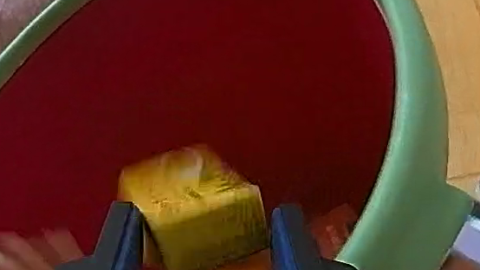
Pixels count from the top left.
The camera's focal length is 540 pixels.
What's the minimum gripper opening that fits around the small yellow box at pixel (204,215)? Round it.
about 1 in
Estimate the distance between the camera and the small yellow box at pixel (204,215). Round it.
about 5 in
